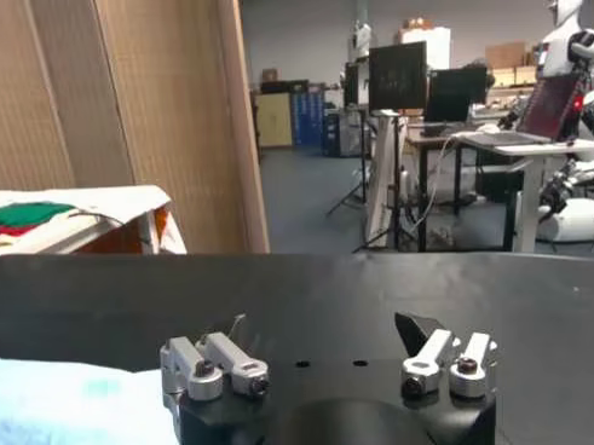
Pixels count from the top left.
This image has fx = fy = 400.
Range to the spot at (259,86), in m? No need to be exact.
6.5 m
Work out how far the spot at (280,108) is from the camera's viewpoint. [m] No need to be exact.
6.6 m
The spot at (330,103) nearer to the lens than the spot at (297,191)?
no
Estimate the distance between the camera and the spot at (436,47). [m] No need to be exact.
6.0 m
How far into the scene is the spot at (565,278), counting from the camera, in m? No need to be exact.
0.5 m
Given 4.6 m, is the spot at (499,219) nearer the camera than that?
yes
